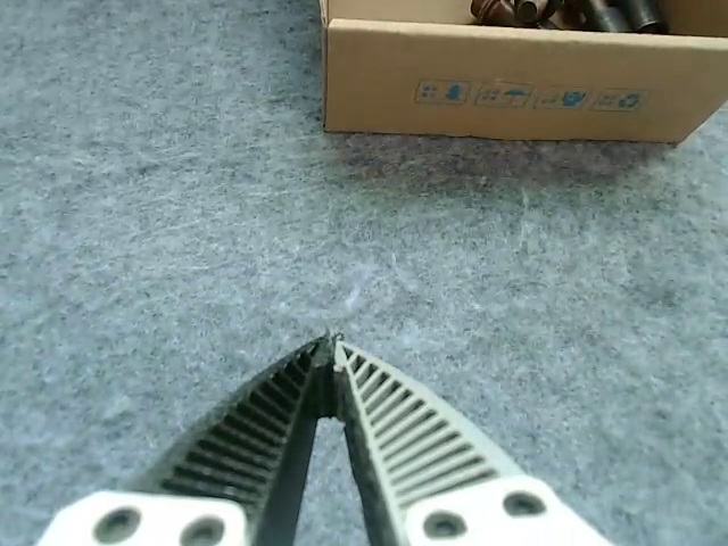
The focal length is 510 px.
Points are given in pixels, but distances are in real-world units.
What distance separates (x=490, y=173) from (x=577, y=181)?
0.035 meters

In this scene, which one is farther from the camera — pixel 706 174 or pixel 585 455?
pixel 706 174

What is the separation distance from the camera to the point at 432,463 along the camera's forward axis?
88 millimetres

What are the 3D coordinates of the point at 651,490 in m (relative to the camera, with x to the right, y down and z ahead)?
(0.090, 0.068, 0.161)

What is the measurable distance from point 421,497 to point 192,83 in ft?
0.619

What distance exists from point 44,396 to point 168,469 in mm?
102

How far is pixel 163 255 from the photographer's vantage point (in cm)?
18.0

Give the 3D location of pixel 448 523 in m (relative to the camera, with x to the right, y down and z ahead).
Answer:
(0.012, 0.036, 0.075)

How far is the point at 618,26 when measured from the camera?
21.9cm

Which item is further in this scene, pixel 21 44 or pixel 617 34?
pixel 21 44

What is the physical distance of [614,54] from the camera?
0.170m

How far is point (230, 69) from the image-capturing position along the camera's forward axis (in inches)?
8.43

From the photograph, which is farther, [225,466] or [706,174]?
[706,174]

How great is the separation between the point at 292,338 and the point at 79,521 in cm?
10.4

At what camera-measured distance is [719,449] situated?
16.7cm

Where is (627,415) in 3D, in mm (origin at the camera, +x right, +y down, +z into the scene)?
(87, 47, 170)

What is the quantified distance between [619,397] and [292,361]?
0.117 meters

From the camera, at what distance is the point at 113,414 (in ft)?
0.521

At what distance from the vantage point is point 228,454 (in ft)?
0.290

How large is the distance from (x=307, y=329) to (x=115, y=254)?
2.85 inches

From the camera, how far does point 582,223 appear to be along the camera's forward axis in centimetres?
19.7

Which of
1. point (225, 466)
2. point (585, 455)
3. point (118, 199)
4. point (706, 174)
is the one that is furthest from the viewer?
point (706, 174)

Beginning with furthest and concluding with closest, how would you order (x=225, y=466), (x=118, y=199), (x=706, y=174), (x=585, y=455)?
1. (x=706, y=174)
2. (x=118, y=199)
3. (x=585, y=455)
4. (x=225, y=466)
